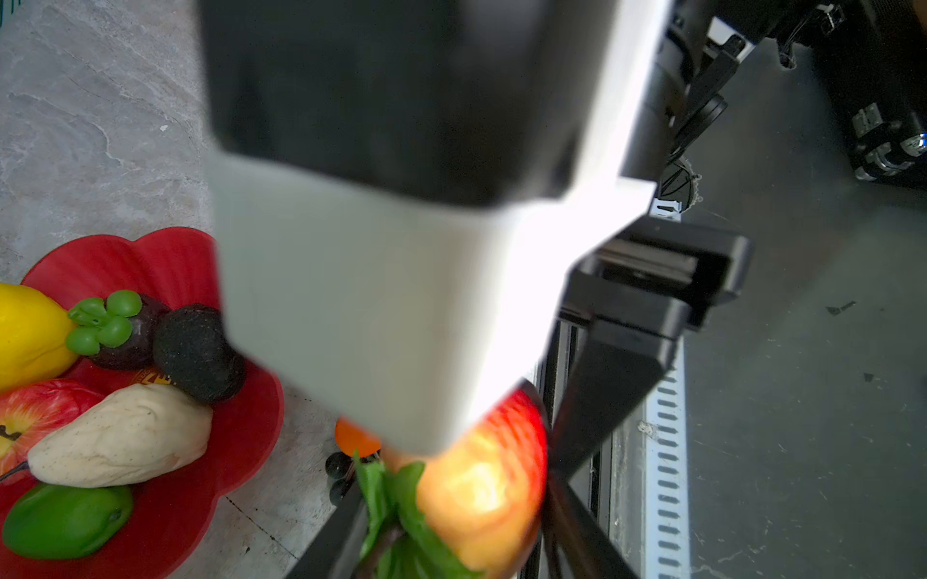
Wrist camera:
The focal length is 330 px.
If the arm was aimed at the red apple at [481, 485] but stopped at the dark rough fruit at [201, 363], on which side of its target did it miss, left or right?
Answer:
Left
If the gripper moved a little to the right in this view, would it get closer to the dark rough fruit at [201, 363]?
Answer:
No
